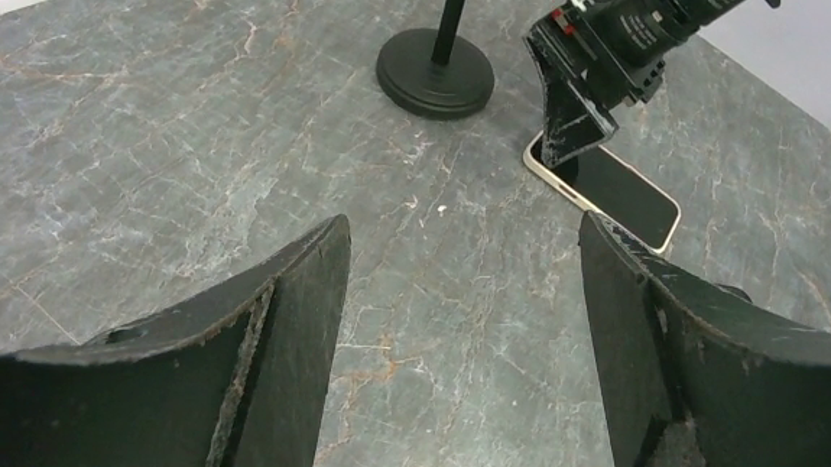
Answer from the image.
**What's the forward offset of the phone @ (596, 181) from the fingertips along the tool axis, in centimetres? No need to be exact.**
Around 23 cm.

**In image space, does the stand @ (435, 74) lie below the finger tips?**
No.

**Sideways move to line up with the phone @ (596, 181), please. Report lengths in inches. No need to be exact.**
5 in to the right.

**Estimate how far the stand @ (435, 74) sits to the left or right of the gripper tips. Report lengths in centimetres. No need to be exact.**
3 cm to the left.

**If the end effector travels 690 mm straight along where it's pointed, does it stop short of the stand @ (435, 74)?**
No.

